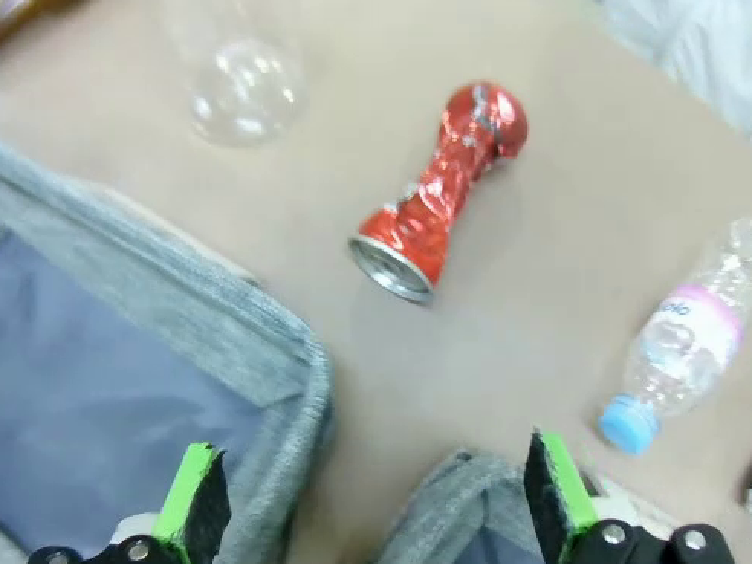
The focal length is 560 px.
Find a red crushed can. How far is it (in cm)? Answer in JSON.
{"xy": [398, 246], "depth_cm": 27.5}
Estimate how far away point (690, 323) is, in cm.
26.3
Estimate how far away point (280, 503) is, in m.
0.214
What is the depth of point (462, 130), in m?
0.289
